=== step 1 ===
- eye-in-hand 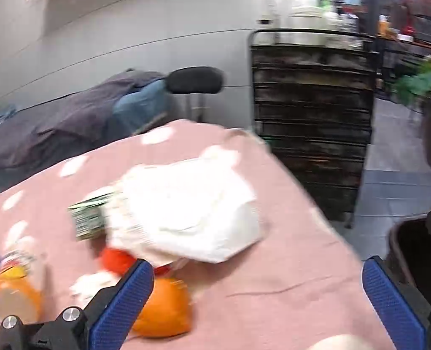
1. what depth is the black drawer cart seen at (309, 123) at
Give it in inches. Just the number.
37.5
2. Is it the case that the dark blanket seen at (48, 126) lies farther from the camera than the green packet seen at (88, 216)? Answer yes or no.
Yes
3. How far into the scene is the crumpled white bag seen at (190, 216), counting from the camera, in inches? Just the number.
9.5
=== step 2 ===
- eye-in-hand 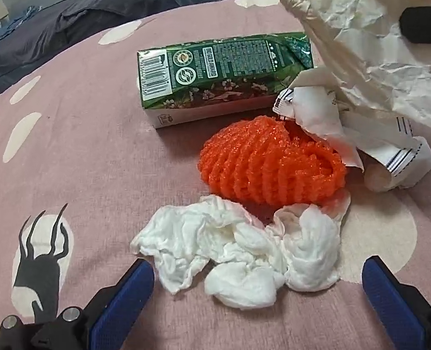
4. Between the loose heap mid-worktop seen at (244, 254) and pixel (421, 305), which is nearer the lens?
pixel (421, 305)
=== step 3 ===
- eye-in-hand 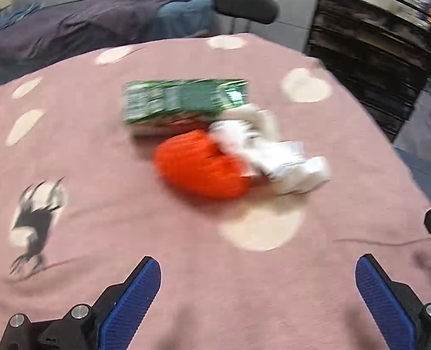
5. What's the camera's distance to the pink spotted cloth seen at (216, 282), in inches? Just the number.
6.2
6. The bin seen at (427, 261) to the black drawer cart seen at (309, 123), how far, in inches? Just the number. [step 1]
26.5
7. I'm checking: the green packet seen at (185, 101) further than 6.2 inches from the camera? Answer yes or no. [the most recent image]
Yes
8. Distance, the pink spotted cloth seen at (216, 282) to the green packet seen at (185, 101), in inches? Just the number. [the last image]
6.2
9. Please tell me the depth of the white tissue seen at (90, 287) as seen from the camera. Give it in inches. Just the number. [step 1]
9.4
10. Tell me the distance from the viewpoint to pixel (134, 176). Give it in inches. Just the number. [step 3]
8.9
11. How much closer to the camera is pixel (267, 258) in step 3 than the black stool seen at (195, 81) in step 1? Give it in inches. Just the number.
38.8
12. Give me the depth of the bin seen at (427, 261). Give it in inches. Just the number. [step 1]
17.9
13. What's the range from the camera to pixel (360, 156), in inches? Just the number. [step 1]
37.1
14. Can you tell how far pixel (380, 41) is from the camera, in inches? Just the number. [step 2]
3.4
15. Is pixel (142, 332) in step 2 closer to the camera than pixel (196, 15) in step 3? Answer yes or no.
Yes
